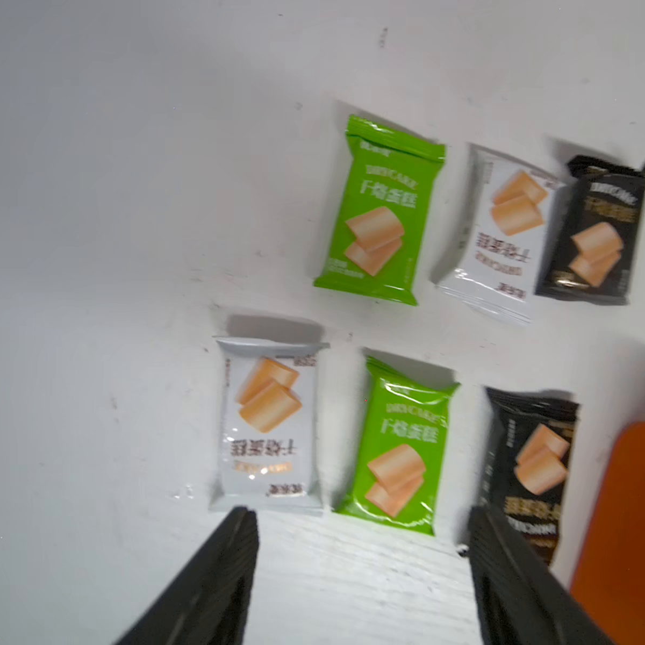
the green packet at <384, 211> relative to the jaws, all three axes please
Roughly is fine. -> right: 0.01 m, up: 0.05 m and forward: 0.12 m
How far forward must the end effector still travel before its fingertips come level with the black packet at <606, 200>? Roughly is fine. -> 0.14 m
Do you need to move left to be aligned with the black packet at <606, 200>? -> no
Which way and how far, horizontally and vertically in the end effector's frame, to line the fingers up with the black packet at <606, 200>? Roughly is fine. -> right: 0.13 m and up: 0.05 m
